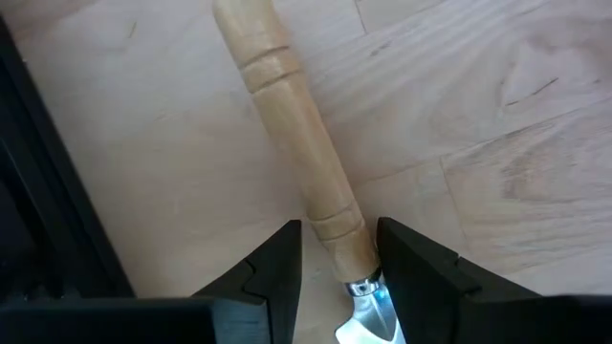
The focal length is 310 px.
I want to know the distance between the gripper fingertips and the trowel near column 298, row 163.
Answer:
28 mm
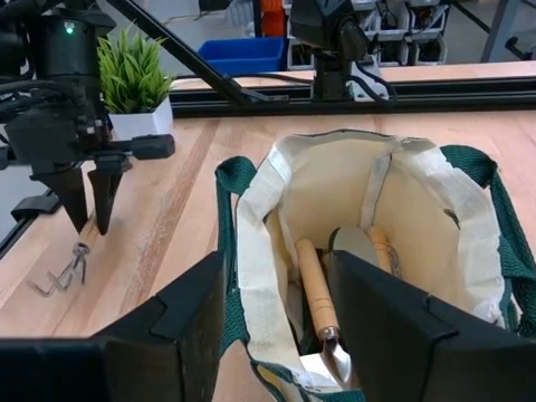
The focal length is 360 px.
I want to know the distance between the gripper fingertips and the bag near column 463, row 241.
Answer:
126 mm
